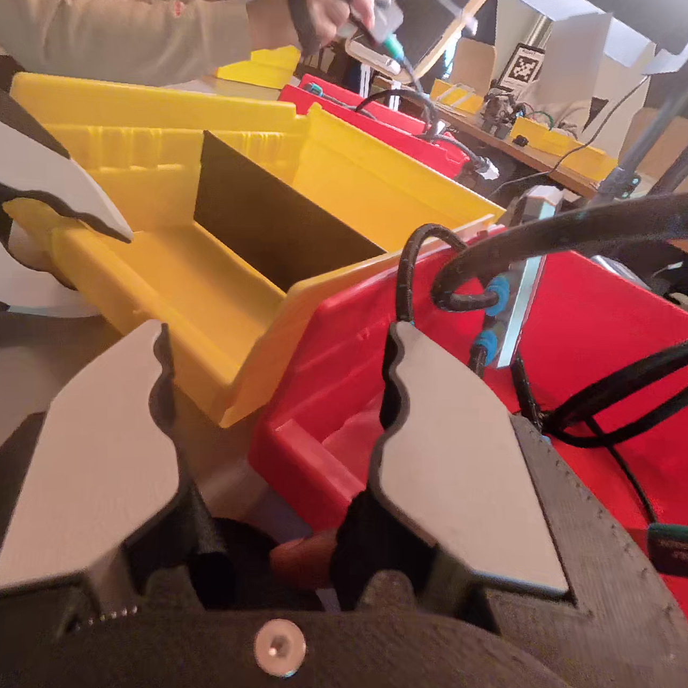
What's the depth to the spot at pixel (132, 463)? I'd estimate 7.3 cm.
From the viewpoint of this shot, is the spot at pixel (116, 162) under 63 cm away? Yes.
How far is the spot at pixel (0, 396) from where the picture was taken? Somewhere near 17.7 cm.
If I drew a straight line from the spot at pixel (300, 528) to the spot at pixel (150, 432), how long would it be? Around 13.6 cm.
Taking depth into account, what's the distance between the spot at pixel (116, 162) and the spot at pixel (605, 260)? It comes to 56.8 cm.
Which is closest to the camera between the spot at pixel (300, 528) and the spot at pixel (605, 260)? It looks like the spot at pixel (300, 528) is nearer.
Say the depth of the spot at pixel (272, 91). 112.9 cm, roughly.
